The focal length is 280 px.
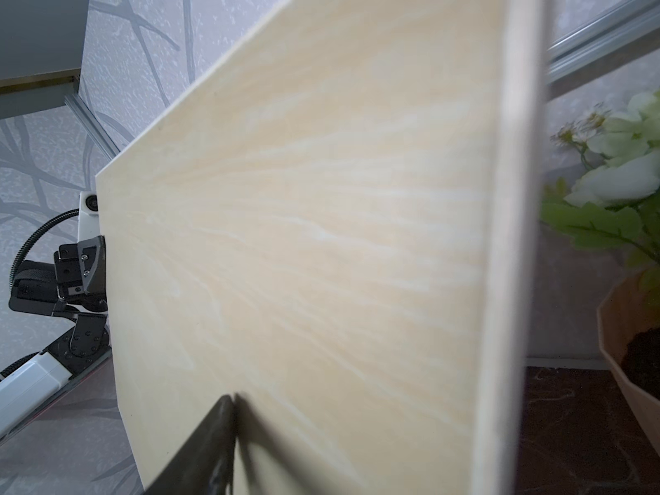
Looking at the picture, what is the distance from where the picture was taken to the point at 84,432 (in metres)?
0.669

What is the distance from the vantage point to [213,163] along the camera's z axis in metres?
0.080

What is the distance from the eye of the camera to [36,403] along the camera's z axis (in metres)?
0.363

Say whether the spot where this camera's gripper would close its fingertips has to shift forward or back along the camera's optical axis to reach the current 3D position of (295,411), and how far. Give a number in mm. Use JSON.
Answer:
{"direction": "back", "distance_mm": 22}

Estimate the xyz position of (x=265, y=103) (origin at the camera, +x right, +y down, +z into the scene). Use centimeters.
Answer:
(-1.4, -2.9, 6.0)

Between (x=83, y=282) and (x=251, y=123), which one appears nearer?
(x=251, y=123)

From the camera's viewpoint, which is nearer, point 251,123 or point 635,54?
point 251,123

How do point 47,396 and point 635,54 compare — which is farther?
point 47,396

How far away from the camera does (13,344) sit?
61.2 cm

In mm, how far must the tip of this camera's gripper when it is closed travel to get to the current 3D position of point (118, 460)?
951

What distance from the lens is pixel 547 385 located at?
417 mm

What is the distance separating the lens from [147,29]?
54.3 centimetres

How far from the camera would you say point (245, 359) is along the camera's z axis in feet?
0.280

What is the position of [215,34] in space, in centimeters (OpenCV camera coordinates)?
(-20.0, -34.7, 47.6)

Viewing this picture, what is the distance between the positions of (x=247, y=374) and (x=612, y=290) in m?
0.344

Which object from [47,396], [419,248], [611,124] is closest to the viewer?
[419,248]

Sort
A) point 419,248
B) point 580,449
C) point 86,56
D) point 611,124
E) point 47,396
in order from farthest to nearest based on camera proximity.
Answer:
point 86,56
point 47,396
point 580,449
point 611,124
point 419,248

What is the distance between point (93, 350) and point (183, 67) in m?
0.511

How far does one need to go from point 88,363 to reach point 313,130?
0.527m

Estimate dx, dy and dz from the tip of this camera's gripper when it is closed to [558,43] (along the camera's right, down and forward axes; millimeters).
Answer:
(215, -226, 174)

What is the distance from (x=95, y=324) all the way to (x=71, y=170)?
2.004 feet

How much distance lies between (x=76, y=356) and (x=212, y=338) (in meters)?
0.454

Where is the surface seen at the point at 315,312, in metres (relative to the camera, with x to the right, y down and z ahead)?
(-0.003, 0.013, 0.060)

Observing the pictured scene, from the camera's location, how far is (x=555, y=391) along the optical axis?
404 mm

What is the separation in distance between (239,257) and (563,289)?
49.3 cm

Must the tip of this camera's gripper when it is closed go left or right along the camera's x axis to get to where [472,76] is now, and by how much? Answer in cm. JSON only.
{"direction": "right", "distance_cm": 2.4}

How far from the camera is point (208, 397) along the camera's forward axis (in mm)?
103
